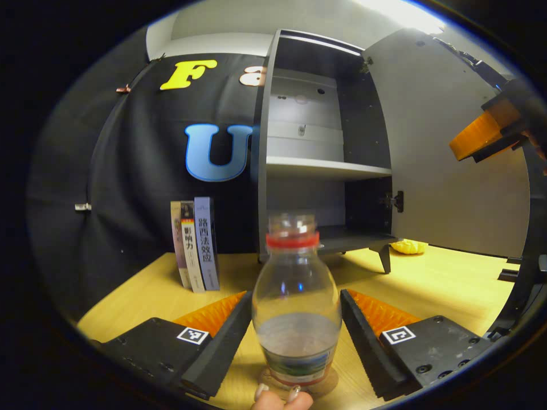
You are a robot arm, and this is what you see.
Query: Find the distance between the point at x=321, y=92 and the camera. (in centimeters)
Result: 65.7
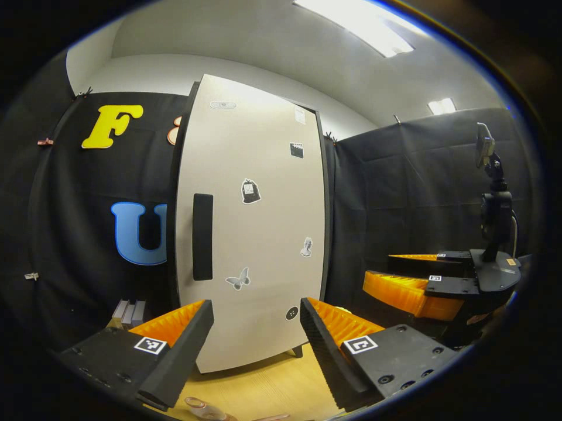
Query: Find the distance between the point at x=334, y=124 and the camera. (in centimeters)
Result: 150.2
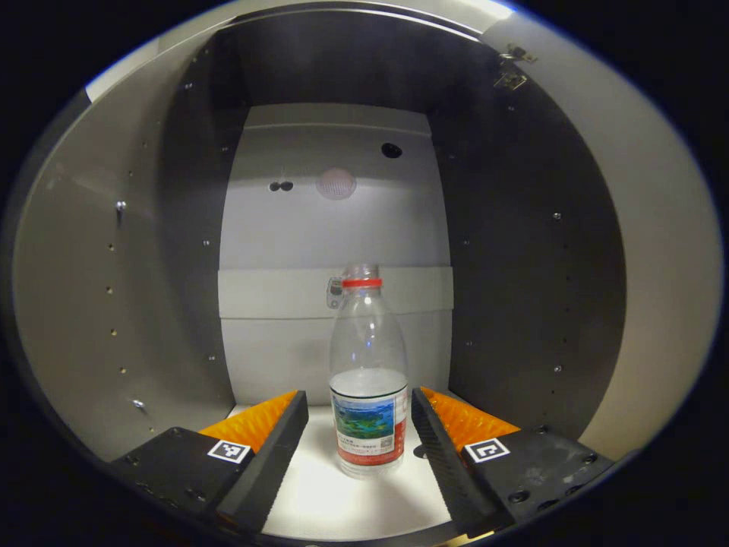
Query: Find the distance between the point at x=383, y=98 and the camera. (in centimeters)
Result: 34.4
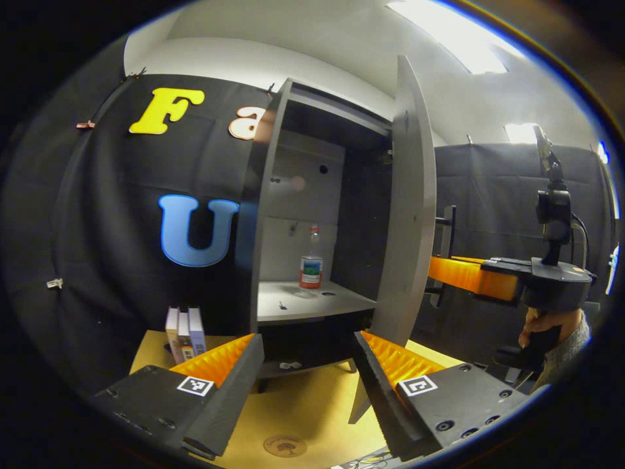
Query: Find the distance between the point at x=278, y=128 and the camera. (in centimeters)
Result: 38.0
